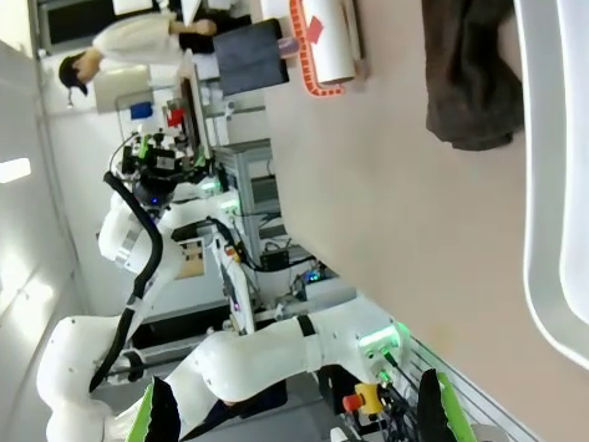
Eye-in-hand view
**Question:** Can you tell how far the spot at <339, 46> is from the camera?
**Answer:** Roughly 49.0 cm

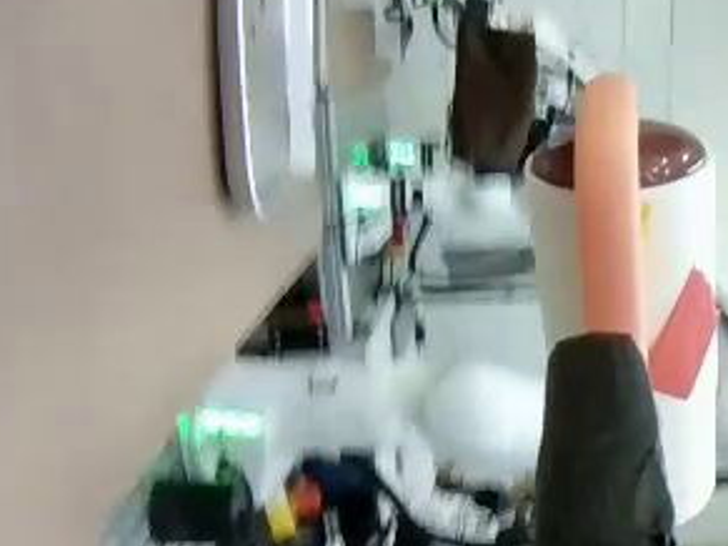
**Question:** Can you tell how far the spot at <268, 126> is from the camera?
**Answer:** Roughly 96.2 cm

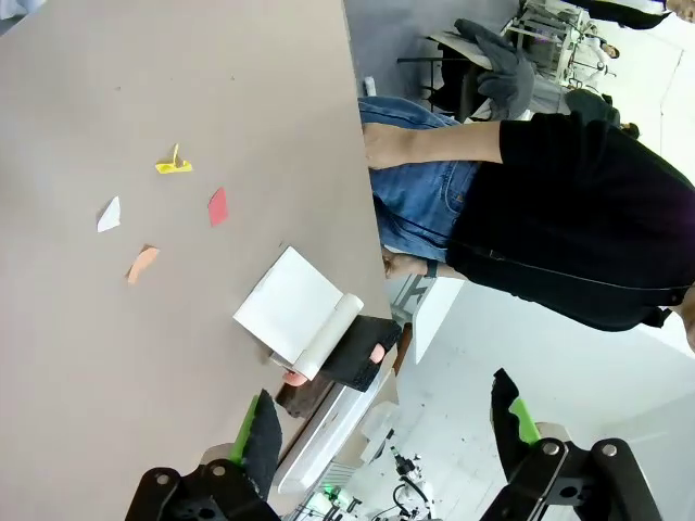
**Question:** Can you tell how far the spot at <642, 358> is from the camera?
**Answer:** Roughly 262.6 cm

